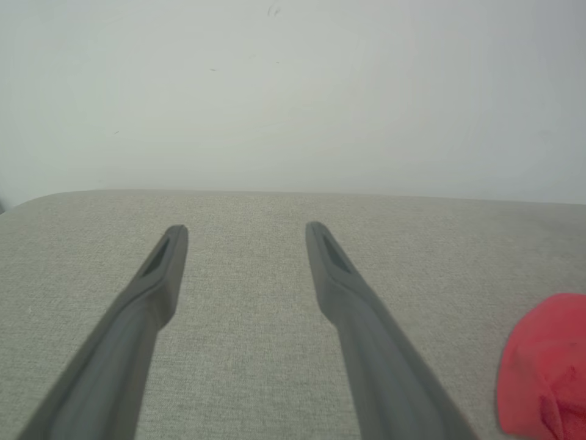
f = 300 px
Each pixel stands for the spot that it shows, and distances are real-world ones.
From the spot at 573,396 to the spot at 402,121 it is 51.8 cm.
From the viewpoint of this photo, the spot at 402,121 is 59.3 cm away.
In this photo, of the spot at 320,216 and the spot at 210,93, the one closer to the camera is the spot at 320,216.
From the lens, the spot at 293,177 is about 64.1 cm away.
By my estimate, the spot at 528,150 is 64.1 cm from the camera.
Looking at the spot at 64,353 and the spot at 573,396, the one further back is the spot at 64,353.
